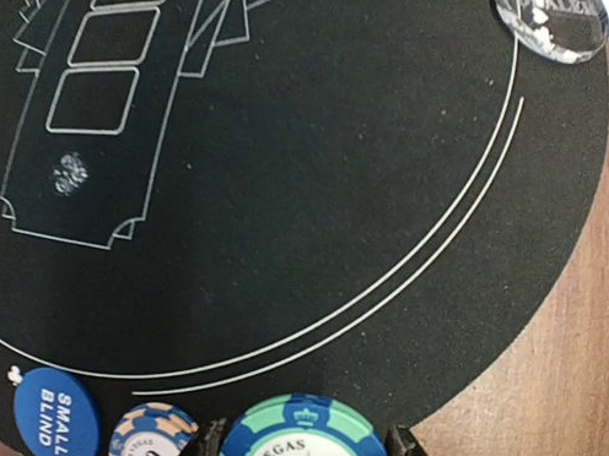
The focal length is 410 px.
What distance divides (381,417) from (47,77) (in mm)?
220

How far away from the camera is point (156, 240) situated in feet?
0.51

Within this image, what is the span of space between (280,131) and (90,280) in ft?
0.33

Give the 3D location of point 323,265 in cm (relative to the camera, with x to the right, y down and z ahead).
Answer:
(0.7, 1.4, 14.9)

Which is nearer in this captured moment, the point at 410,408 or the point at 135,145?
the point at 410,408

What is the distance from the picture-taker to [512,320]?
140 millimetres

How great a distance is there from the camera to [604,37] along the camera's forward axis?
0.486 ft

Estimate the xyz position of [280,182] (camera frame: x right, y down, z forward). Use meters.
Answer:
(-0.009, -0.017, 0.155)

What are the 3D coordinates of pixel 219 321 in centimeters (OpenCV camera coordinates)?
(-3.2, 3.5, 14.9)

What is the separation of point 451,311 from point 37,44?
0.24 meters

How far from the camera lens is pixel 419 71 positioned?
6.22 inches

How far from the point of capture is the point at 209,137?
161 mm

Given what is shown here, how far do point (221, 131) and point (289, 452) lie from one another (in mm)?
122

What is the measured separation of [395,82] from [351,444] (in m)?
0.13

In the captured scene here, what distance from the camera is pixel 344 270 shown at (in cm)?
14.8

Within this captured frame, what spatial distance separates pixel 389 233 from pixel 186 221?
7.8 cm

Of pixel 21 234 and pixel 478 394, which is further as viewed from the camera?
pixel 21 234

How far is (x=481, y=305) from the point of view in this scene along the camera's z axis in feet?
0.47

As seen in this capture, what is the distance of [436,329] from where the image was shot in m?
0.14

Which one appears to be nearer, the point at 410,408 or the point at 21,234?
the point at 410,408

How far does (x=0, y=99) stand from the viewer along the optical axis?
17.6cm
